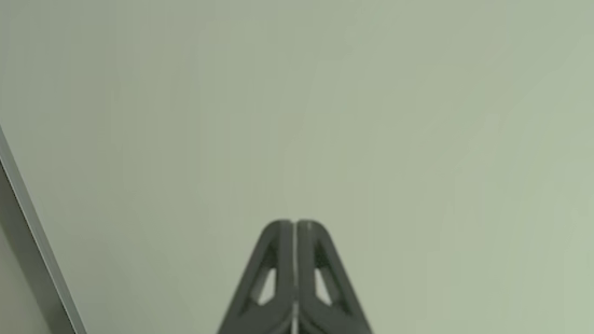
Of the spot at pixel (479, 305) and the spot at pixel (590, 39), which lies nearer to the camera?
The spot at pixel (590, 39).
How far from the camera would you say the spot at pixel (458, 156) is?
Roughly 62.9 centimeters.
What depth would a depth sensor at the camera report for the spot at pixel (143, 86)?
Roughly 61.9 centimeters.
Of the two, the spot at pixel (229, 5) and the spot at pixel (14, 289), which is closest to the camera?
The spot at pixel (229, 5).
